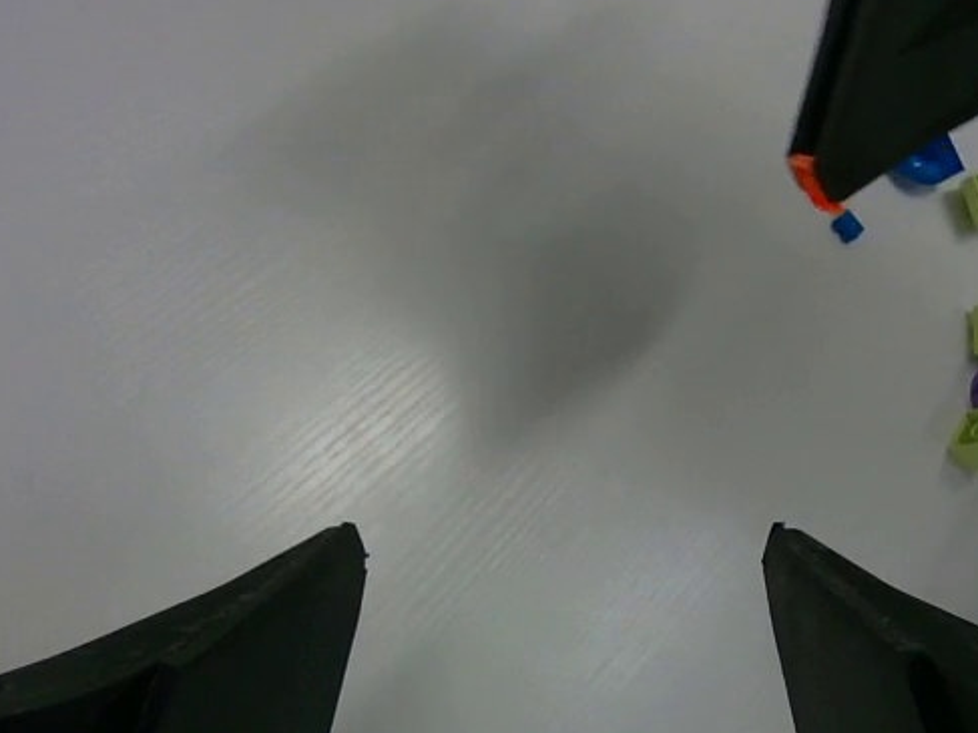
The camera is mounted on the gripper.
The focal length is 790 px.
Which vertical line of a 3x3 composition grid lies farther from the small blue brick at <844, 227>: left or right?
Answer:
Left.
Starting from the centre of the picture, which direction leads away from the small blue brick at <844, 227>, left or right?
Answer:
Left.
